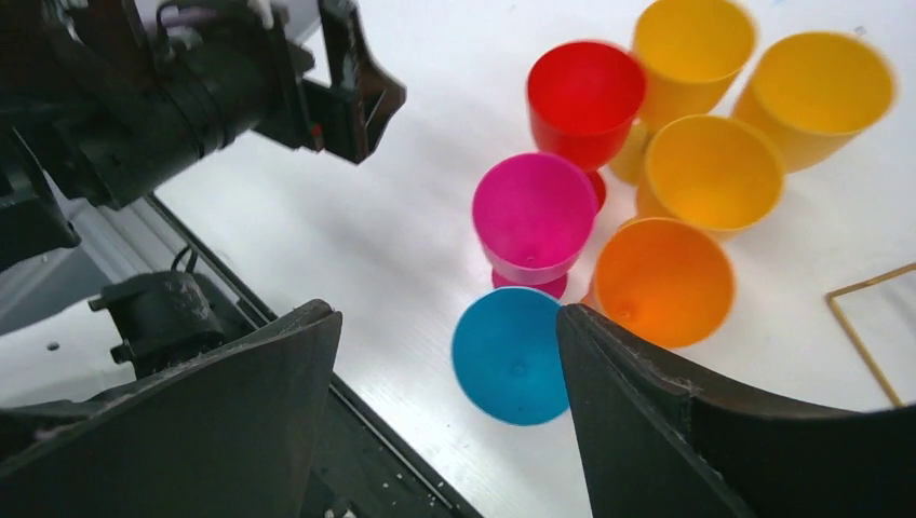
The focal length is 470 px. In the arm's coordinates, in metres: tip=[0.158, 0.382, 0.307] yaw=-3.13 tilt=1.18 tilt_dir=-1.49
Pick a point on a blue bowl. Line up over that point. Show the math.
Blue bowl: pixel (503, 342)
Going straight down, the gripper lands at: (489, 361)
Gap right in the picture ≈ 0.010 m
Gap up in the picture ≈ 0.013 m
Picture right, in the arm's axes = (cos(yaw), sin(yaw)) = (cos(-3.13), sin(-3.13)) = (-1.000, -0.012)
Picture up, in the arm's axes = (-sin(yaw), cos(yaw)) = (0.012, -1.000)
Move = gap right · picture right + gap up · picture up = 0.010 · (-1.000, -0.012) + 0.013 · (0.012, -1.000) = (-0.010, -0.013) m
Goal = tip + move = (0.158, 0.382) + (-0.010, -0.013) = (0.148, 0.369) m
Length of the move = √((-0.010)² + (-0.013)²) = 0.016 m
Already lined up (within 0.02 m)? 0.016 < 0.02, so yes
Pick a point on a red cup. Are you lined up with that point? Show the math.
Red cup: pixel (587, 78)
Going straight down, the gripper lands at: (489, 361)
Gap right in the picture ≈ 0.080 m
Gap up in the picture ≈ 0.215 m
Picture right, in the arm's axes = (cos(yaw), sin(yaw)) = (cos(-3.13), sin(-3.13)) = (-1.000, -0.012)
Picture up, in the arm's axes = (-sin(yaw), cos(yaw)) = (0.012, -1.000)
Move = gap right · picture right + gap up · picture up = 0.080 · (-1.000, -0.012) + 0.215 · (0.012, -1.000) = (-0.077, -0.216) m
Goal = tip + move = (0.158, 0.382) + (-0.077, -0.216) = (0.081, 0.166) m
Length of the move = √((-0.077)² + (-0.216)²) = 0.229 m
Lined up (within 0.02 m)? 0.229 ≥ 0.02, so no
